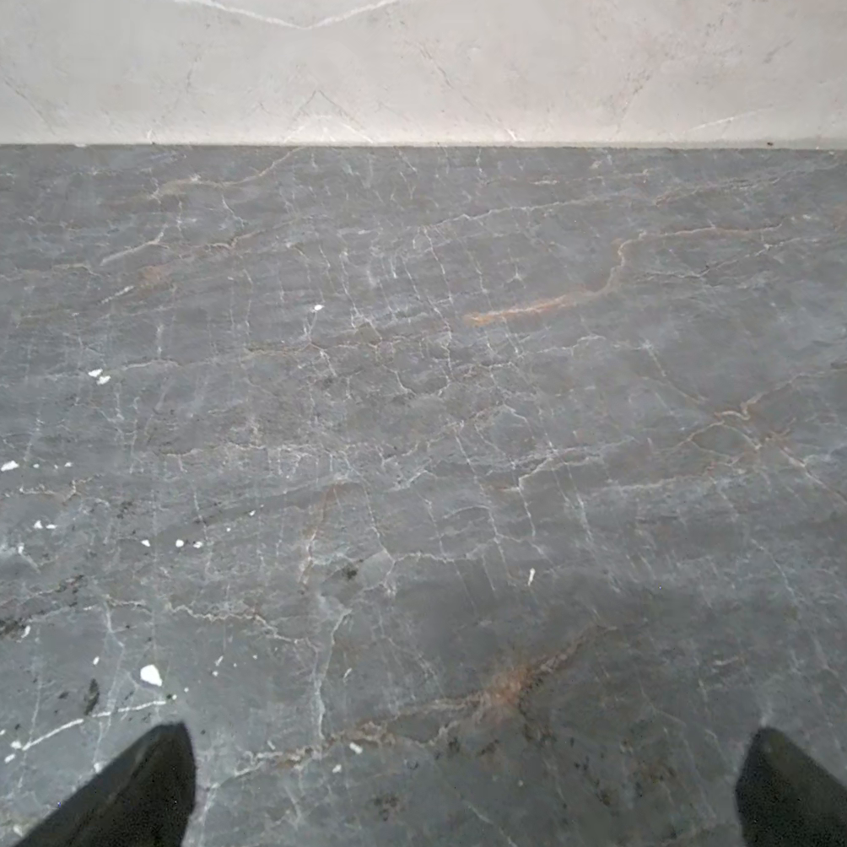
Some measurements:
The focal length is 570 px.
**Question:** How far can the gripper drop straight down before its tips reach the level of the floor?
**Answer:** 8.9cm.

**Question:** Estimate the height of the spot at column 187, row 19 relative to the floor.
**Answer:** 6.0cm.

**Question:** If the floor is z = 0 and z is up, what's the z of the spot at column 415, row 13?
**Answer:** 6.2cm.

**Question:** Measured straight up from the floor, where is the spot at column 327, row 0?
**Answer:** 6.9cm.

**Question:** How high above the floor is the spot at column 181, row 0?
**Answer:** 7.0cm.

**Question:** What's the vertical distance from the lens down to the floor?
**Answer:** 19.4cm.

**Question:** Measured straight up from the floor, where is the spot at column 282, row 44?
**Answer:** 4.6cm.

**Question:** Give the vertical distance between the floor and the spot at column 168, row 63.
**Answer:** 3.5cm.

